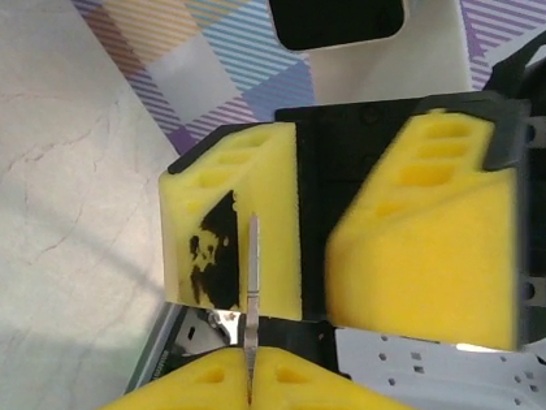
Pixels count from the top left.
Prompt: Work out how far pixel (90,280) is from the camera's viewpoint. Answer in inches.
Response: Approximately 15.7 inches.

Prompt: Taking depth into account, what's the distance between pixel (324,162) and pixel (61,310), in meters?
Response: Approximately 0.278 meters.

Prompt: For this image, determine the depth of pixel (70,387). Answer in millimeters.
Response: Approximately 349 millimeters.

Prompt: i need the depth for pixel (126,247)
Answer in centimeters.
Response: Approximately 45.1 centimeters.

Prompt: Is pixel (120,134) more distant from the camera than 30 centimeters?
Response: Yes.

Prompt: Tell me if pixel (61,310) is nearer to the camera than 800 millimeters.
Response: Yes.

